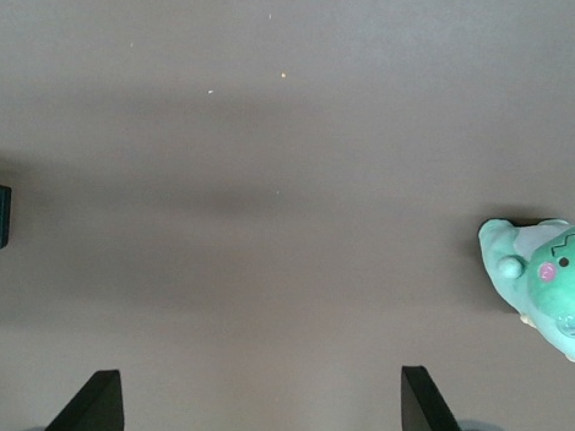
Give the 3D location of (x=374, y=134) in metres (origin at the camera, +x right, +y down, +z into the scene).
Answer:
(0.098, -0.092, 0.531)

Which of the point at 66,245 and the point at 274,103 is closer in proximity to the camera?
the point at 274,103

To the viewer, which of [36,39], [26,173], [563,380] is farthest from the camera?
[563,380]

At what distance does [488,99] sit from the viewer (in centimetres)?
51.0

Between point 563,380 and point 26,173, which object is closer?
point 26,173

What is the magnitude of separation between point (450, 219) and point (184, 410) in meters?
0.447

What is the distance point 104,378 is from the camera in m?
0.145

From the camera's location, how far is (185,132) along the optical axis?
54.4 cm

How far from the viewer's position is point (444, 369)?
0.623 meters

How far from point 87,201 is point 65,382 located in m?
0.276

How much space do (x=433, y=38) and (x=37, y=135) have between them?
0.463 metres

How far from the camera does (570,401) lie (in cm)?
62.7

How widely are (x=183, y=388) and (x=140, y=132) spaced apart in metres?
0.354

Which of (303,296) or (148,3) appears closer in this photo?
(148,3)

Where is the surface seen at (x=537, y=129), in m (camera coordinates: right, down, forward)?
(0.277, -0.096, 0.517)

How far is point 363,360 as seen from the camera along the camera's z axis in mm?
627

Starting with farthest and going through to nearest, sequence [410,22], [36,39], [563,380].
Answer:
[563,380] > [36,39] > [410,22]

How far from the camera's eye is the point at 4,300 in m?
0.634

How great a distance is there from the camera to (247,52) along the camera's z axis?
0.511m

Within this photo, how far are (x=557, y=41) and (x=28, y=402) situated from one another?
0.820 metres

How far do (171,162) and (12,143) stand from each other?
0.629 ft

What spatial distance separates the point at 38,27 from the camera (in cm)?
51.7

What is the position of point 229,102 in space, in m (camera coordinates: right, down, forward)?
(-0.064, -0.127, 0.530)
